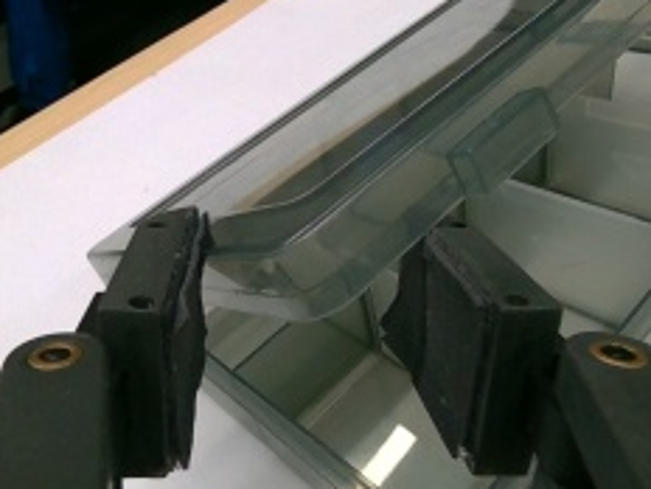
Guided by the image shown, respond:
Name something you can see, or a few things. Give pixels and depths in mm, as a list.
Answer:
- raised lid (425,144): 110 mm

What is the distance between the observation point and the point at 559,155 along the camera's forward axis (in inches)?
8.93

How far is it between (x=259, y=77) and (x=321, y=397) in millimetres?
233

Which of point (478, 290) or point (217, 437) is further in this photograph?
point (217, 437)

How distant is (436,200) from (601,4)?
0.226 ft

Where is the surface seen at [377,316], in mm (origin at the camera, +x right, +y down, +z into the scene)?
(15, 22, 190)

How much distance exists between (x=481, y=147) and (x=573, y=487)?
6.3cm

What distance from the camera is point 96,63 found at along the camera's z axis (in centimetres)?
107.1

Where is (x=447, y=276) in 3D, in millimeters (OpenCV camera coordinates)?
(18, 5, 92)

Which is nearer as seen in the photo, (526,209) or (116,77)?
(526,209)

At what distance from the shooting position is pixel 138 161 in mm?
320

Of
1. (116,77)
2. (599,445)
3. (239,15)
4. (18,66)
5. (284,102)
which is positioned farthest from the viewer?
(18,66)

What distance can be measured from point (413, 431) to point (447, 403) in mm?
87

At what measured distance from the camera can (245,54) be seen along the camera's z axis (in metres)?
0.391

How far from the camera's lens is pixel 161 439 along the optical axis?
79 mm

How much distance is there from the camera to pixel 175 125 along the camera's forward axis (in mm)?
341

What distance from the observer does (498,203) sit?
0.628ft

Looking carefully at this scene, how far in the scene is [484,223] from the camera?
0.201 meters
